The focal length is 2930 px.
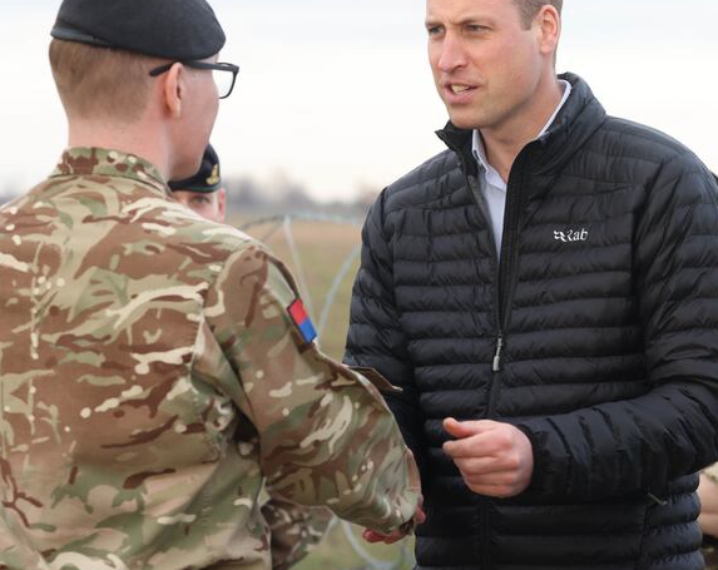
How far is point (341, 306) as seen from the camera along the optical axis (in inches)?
1815

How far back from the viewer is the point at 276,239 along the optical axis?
3877 cm

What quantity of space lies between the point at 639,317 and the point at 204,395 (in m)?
1.32

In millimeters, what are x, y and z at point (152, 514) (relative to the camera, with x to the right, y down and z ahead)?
(-376, 417, 5313)

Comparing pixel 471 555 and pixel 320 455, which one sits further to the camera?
pixel 471 555

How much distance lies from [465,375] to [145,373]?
1.40 metres

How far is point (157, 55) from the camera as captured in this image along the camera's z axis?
5594 mm

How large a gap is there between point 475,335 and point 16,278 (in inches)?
55.2

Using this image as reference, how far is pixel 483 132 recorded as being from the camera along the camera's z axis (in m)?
6.73

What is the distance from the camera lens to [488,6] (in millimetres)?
6456

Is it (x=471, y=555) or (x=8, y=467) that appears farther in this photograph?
(x=471, y=555)

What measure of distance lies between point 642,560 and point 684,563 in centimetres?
13

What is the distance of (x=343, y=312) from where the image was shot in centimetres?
4313

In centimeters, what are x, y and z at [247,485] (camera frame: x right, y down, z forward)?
(-21, 38, 552)

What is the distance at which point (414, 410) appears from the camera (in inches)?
267

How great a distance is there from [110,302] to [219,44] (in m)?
0.77

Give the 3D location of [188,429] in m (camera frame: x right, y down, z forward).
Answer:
(-0.31, 0.26, 5.27)

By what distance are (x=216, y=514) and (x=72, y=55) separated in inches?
36.4

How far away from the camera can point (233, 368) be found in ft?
17.6

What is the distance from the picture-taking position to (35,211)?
553 centimetres

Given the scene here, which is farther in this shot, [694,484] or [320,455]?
[694,484]
